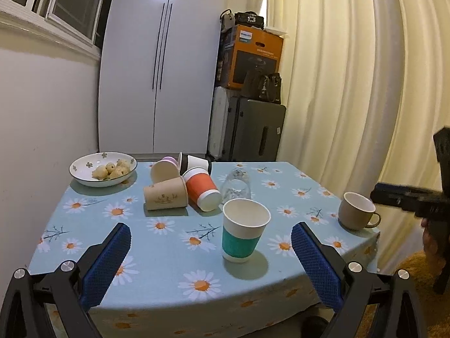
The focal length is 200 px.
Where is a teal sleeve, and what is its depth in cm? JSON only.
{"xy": [239, 244], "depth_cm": 29.1}
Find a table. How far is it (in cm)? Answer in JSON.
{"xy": [153, 286], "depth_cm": 24.7}
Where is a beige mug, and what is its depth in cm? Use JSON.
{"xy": [357, 210], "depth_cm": 38.1}
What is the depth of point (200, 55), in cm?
155.5
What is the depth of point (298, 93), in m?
1.319
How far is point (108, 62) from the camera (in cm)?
133.9
